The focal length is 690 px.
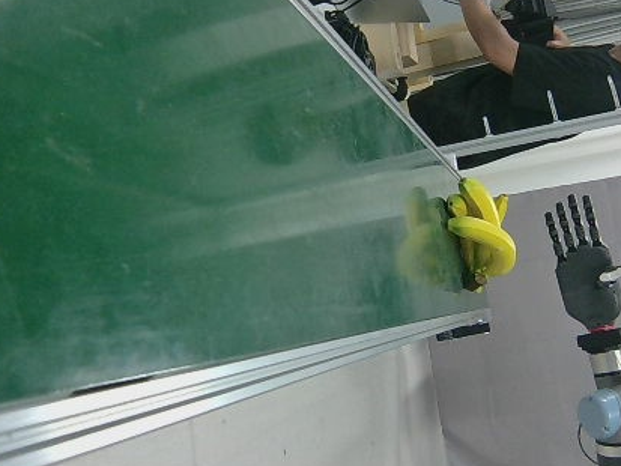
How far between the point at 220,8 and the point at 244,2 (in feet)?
0.128

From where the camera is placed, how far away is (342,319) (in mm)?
488

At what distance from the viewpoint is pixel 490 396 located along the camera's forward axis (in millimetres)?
1616

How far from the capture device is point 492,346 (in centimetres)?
162.3

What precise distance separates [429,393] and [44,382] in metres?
1.502

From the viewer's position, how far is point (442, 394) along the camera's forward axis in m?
1.660

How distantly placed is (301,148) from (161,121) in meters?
0.178

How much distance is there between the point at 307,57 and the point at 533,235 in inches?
47.89

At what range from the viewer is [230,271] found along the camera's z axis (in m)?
0.332

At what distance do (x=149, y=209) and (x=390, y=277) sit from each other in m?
0.407

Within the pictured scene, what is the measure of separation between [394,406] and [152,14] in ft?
3.760

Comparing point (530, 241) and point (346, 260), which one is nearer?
point (346, 260)

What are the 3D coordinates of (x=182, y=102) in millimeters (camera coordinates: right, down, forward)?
(-57, -59, 317)

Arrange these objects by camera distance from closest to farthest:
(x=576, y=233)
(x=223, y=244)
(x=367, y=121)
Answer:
(x=223, y=244), (x=367, y=121), (x=576, y=233)

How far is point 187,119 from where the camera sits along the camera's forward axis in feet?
1.047

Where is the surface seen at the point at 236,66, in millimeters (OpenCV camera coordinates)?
(-41, -92, 387)

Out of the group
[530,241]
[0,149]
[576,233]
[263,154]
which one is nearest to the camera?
[0,149]

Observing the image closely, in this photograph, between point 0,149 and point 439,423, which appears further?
point 439,423

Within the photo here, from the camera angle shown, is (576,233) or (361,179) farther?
(576,233)

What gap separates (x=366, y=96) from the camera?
0.694m

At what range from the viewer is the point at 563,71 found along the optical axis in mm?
1713

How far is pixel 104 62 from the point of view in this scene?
0.264 metres

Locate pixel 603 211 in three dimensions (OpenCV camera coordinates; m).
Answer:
(0.680, -0.050, 1.562)
